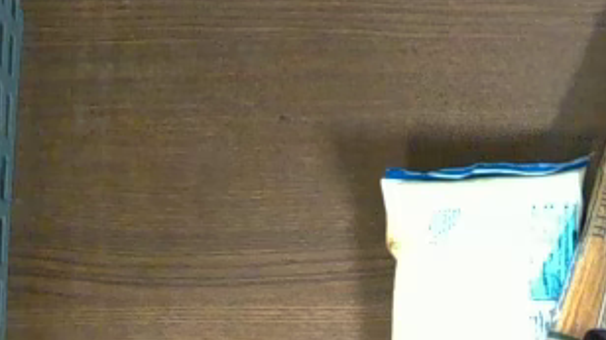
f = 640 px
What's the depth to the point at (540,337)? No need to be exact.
39 cm

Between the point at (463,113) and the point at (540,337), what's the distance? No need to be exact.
15 cm

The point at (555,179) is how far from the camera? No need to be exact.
40 cm

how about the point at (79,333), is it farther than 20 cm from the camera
yes

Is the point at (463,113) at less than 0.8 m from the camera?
yes

